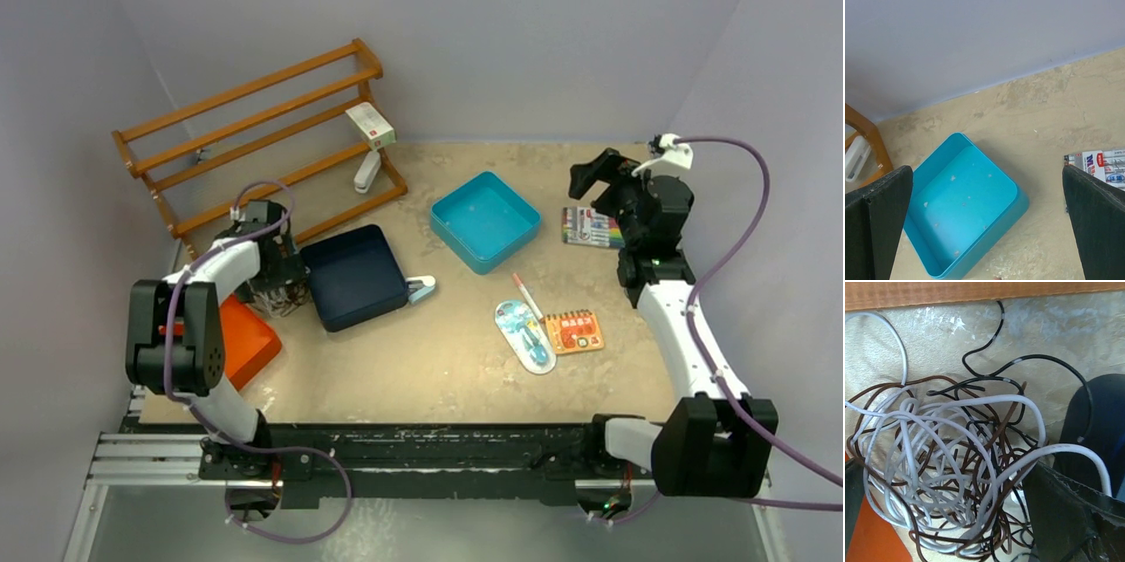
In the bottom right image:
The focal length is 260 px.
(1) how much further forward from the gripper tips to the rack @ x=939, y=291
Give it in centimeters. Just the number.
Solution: 3.2
